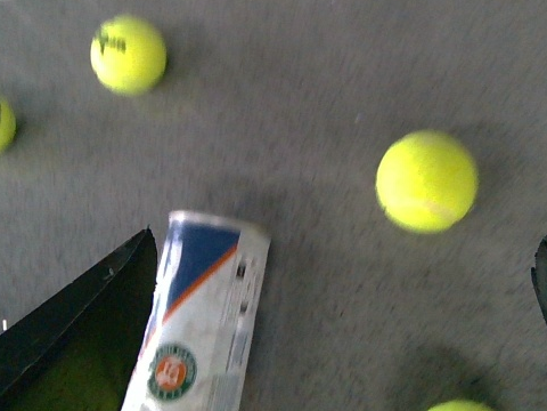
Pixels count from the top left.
sideways offset of the ball at (427,178) from fingertips (centimetres; positive means right): +7
required lateral move for the can: left
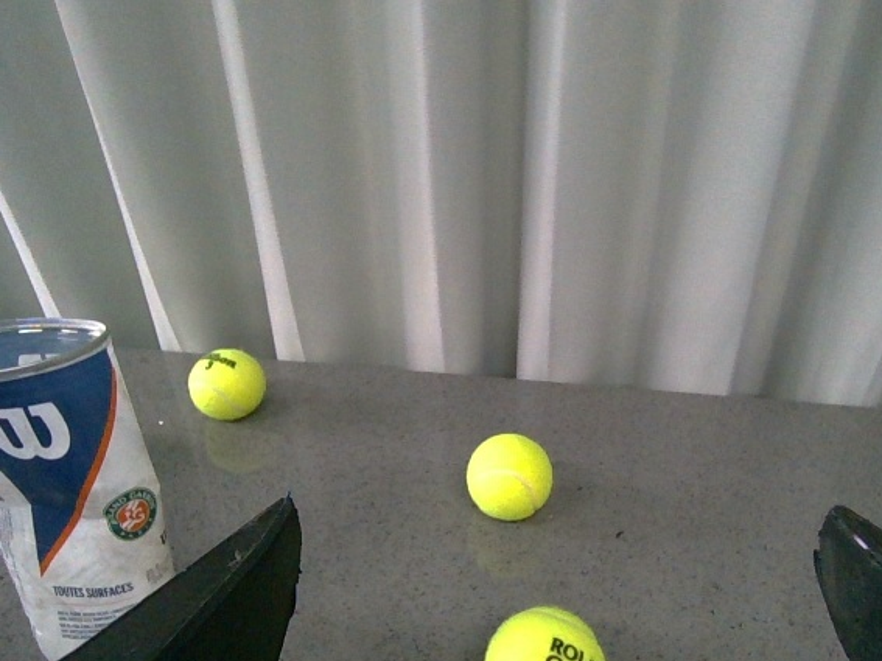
sideways offset of the can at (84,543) from fingertips (centimetres; count right as positive): -21
